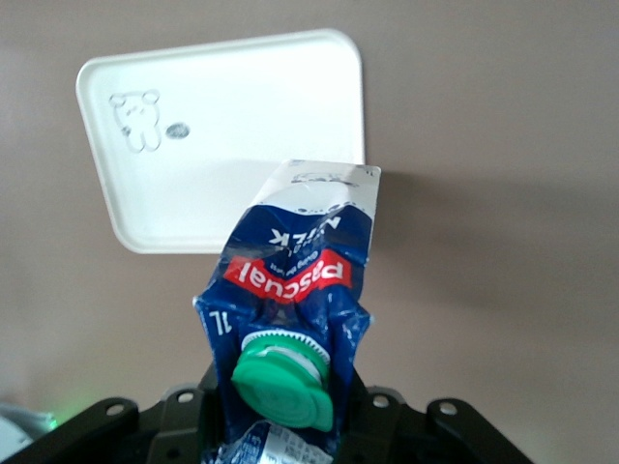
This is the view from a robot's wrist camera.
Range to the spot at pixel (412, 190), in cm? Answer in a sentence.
Measured from the camera, the spot at pixel (412, 190) is 38.8 centimetres away.
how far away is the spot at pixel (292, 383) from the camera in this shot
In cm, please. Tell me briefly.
The depth at the spot at pixel (292, 383) is 11.3 centimetres.
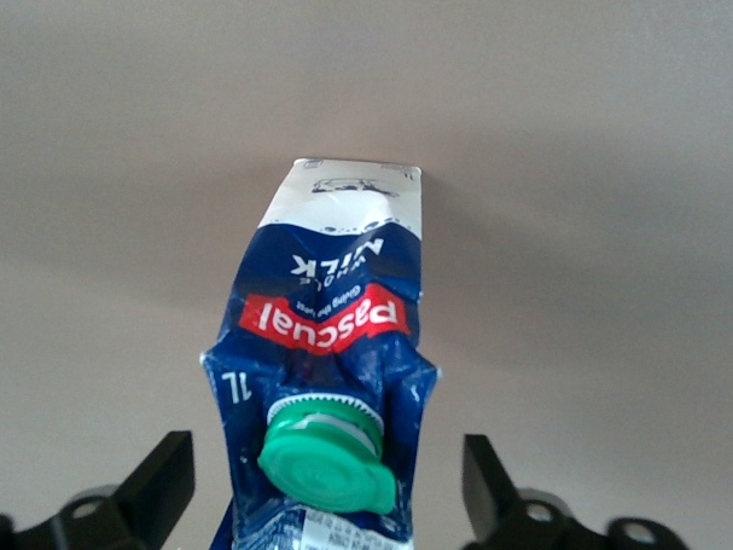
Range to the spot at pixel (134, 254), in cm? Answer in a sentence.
Measured from the camera, the spot at pixel (134, 254) is 31.0 centimetres away.
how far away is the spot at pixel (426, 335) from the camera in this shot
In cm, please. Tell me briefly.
The depth at the spot at pixel (426, 335) is 32.7 centimetres.
